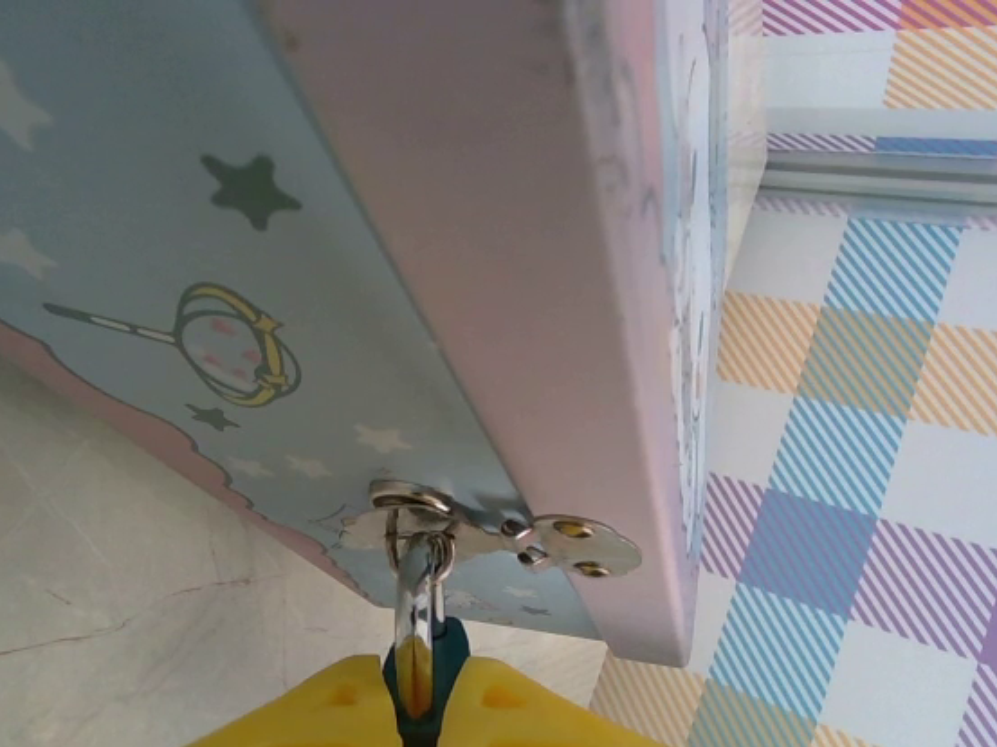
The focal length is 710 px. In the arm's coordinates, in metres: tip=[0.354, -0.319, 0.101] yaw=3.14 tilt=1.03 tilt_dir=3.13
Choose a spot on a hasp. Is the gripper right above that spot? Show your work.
Hasp: at (489, 527)
Where the gripper would land: (52, 533)
Gap right in the picture ≈ 0.016 m
Gap up in the picture ≈ 0.018 m
Picture right, in the arm's axes = (cos(yaw), sin(yaw)) = (cos(3.14), sin(3.14)) = (-1.000, 0.002)
Picture up, in the arm's axes = (-sin(yaw), cos(yaw)) = (-0.002, -1.000)
Move = gap right · picture right + gap up · picture up = 0.016 · (-1.000, 0.002) + 0.018 · (-0.002, -1.000) = (-0.016, -0.018) m
New position = tip + move = (0.354, -0.319) + (-0.016, -0.018) = (0.338, -0.337) m
Distance to move = √((-0.016)² + (-0.018)²) = 0.024 m
Lined up (within 0.02 m)? 0.024 ≥ 0.02, so no
